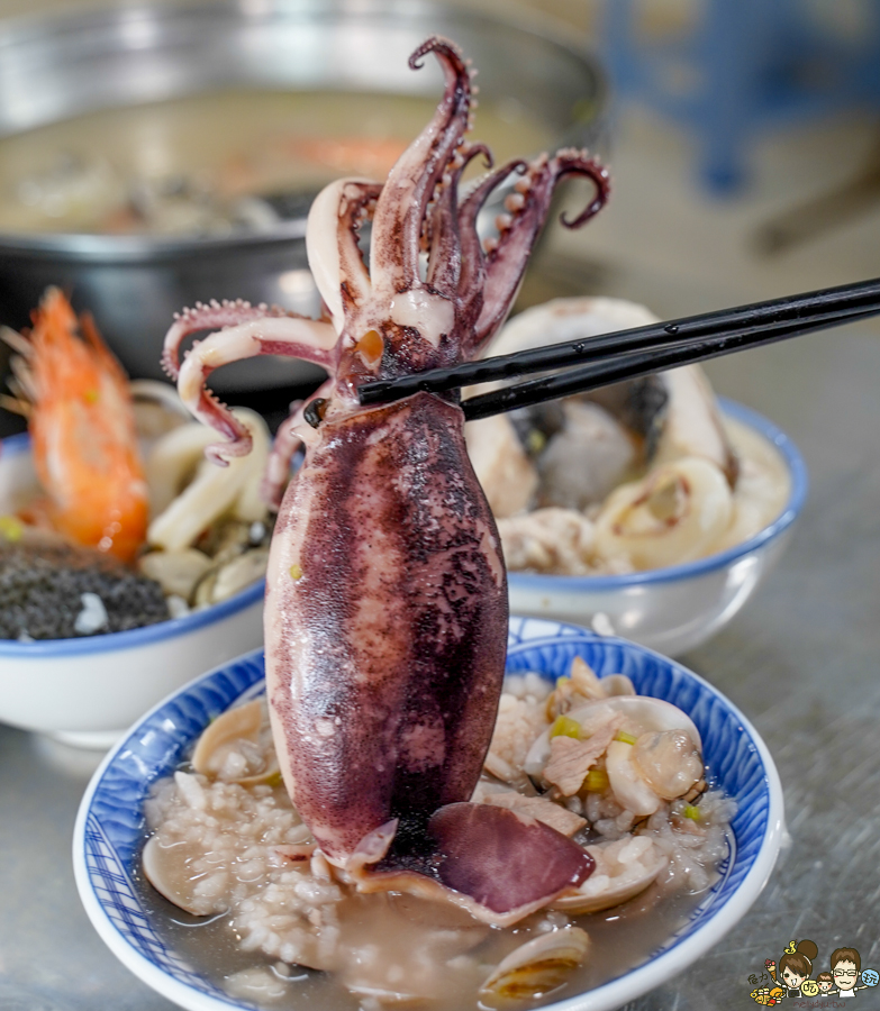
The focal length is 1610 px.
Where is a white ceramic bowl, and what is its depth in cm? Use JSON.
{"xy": [677, 586], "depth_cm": 48.6}
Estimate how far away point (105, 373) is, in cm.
60.6
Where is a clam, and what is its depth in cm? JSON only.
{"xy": [633, 723], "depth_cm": 40.7}
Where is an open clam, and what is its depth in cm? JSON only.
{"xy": [538, 965], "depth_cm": 36.0}
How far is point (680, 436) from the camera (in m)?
0.55
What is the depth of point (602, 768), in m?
0.40
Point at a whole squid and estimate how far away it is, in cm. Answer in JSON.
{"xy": [392, 522], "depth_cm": 36.4}
